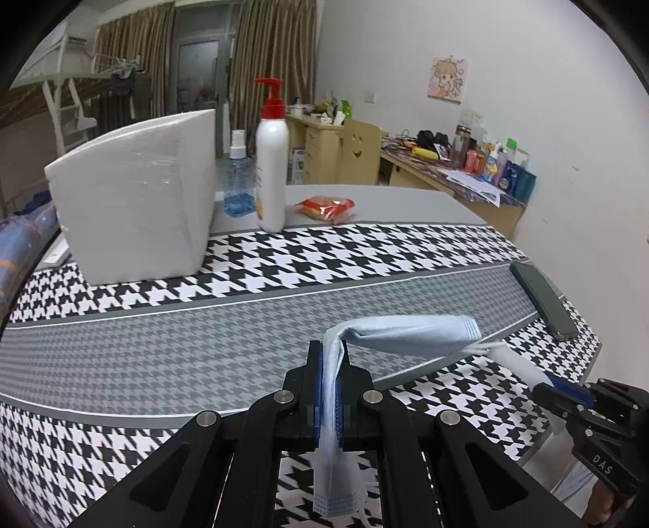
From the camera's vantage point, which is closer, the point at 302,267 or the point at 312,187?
the point at 302,267

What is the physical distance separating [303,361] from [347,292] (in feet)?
0.298

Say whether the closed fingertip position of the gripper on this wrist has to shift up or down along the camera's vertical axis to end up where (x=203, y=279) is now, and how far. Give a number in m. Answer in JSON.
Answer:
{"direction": "up", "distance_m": 0.038}

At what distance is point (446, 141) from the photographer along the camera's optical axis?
1.088m

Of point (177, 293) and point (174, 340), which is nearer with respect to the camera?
point (174, 340)

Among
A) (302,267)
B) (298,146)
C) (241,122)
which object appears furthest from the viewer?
(241,122)

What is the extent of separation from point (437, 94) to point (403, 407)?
172.5 centimetres

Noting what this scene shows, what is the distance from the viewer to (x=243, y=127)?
2.849 m

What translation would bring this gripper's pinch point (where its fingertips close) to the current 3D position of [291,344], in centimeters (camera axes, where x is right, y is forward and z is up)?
(-2.8, 6.9, -1.5)

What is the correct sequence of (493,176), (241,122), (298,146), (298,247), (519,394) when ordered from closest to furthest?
(519,394), (298,247), (493,176), (298,146), (241,122)

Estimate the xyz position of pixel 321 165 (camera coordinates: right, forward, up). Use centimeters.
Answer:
(-3.9, 167.3, 85.1)

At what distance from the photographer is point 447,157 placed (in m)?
1.039

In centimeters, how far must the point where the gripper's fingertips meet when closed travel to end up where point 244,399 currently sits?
8.0

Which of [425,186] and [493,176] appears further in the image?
[493,176]

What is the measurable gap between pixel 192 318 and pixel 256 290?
0.069 m

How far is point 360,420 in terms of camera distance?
7.2 centimetres

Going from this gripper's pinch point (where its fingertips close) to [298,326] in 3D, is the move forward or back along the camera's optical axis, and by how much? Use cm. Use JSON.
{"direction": "forward", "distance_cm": 8.4}

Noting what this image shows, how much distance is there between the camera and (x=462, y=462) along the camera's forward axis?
0.046 meters

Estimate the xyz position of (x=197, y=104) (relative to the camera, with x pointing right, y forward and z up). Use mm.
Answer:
(-1849, 2539, 2554)

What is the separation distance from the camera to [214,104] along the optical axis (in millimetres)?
2654

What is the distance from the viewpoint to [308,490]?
11.4 cm

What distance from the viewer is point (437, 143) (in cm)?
107.9

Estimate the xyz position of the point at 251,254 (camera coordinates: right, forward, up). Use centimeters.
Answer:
(-8.7, 28.1, 3.2)

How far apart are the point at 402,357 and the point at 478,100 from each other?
1.441m

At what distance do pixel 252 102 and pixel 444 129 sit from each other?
277.5cm

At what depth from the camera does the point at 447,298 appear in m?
0.264

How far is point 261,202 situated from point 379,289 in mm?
177
